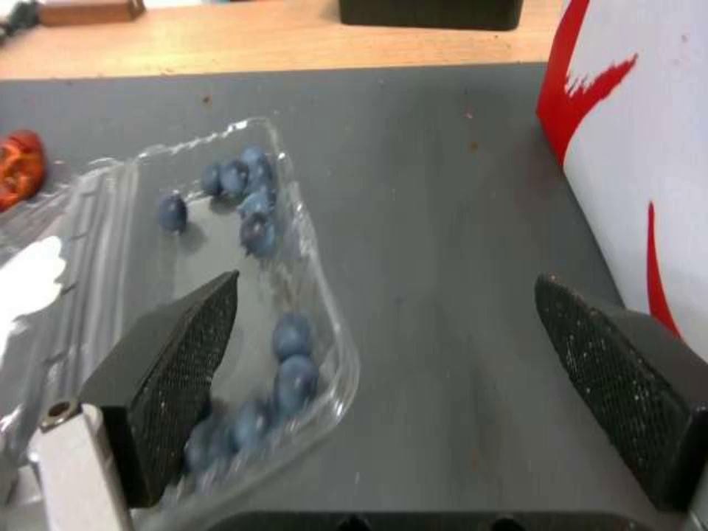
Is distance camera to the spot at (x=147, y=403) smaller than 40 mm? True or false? False.
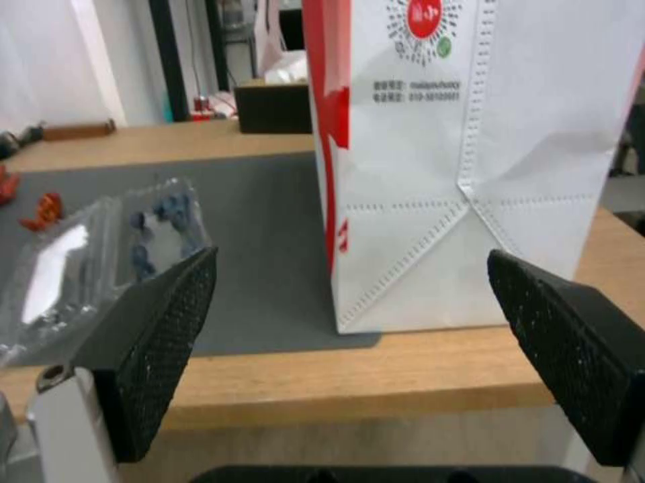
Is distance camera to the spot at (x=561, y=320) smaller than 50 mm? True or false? False.
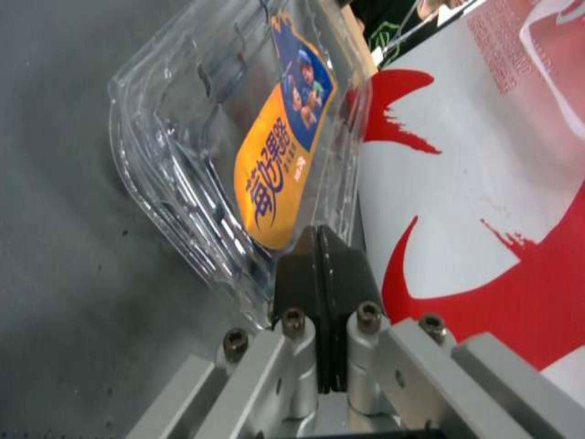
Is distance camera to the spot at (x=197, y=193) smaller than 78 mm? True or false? False.
